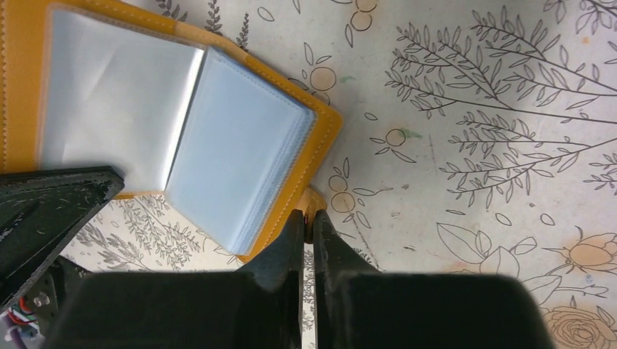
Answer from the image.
Question: Looking from the camera, how much further away is point (118, 115) than point (602, 85)? (in meters)
Answer: About 0.043 m

Question: Depth of point (510, 238) from the viewer? (in meters)
Answer: About 0.134 m

Question: the camera and point (21, 81) more than 0.21 m apart? Return a boolean.
Answer: False

